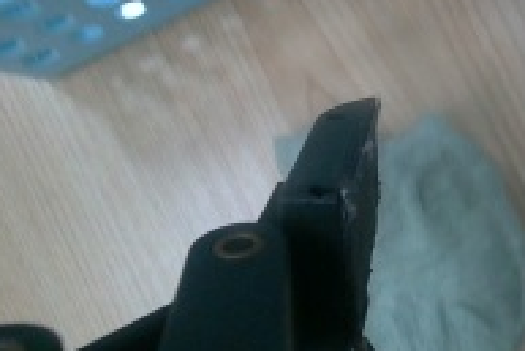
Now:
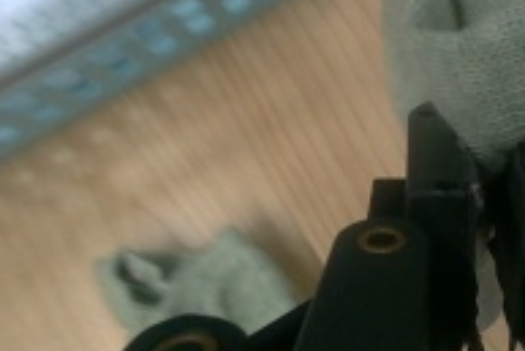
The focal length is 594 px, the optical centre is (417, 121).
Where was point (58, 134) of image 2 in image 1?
out of view
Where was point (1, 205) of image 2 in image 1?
[167, 70]
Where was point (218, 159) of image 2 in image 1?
[402, 38]
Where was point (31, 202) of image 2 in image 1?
[199, 70]
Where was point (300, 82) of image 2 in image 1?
out of view
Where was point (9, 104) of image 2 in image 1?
out of view
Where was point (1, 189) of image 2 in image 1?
[167, 53]
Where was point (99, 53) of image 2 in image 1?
out of view
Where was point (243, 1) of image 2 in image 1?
out of view
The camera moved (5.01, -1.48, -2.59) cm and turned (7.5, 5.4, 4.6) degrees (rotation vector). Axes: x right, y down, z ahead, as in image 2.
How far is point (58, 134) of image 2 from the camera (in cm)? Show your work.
Match in image 1: out of view, so can't triangulate
Depth ≈ 22.0 cm
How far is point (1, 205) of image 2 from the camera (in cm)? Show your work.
Match in image 1: (167, 70)
Lens distortion: too large to triangulate
Depth ≈ 21.3 cm
